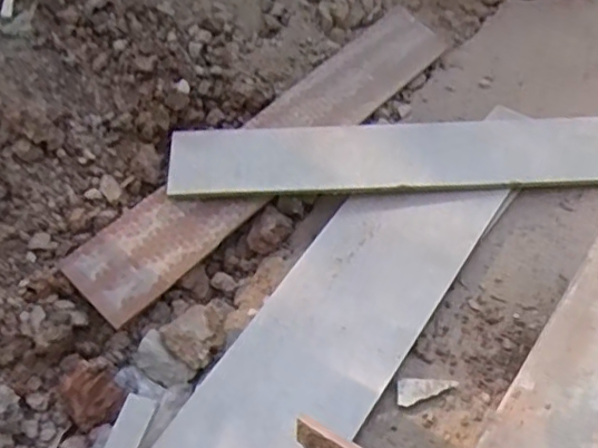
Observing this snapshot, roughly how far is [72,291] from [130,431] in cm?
18.0

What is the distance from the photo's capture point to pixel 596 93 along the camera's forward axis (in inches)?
34.20

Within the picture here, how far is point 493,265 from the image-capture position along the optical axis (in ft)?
2.40

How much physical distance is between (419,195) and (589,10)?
18.34 inches

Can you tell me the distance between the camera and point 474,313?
2.295ft

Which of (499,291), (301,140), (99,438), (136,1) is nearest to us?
(99,438)

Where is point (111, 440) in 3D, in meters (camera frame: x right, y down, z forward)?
(-0.178, 0.206, 0.618)

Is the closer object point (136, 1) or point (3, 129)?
point (3, 129)

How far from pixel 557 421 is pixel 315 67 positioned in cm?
55.8

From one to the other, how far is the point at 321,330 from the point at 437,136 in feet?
0.90

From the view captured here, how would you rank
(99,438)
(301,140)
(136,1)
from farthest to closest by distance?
(136,1)
(301,140)
(99,438)

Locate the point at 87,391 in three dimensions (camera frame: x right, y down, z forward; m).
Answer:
(-0.214, 0.169, 0.656)

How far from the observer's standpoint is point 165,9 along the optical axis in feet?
2.87

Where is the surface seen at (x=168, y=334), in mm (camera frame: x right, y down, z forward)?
(-137, 117, 686)

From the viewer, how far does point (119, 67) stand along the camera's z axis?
0.82 meters

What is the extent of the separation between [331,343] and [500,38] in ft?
1.84

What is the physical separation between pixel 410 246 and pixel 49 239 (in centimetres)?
40.5

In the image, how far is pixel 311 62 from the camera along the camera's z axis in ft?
2.95

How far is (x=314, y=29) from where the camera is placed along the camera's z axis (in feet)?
2.98

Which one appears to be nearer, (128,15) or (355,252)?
(355,252)

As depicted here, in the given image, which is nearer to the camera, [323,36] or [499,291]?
[499,291]

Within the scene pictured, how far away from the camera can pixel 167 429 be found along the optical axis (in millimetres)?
628

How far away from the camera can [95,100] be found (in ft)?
2.67
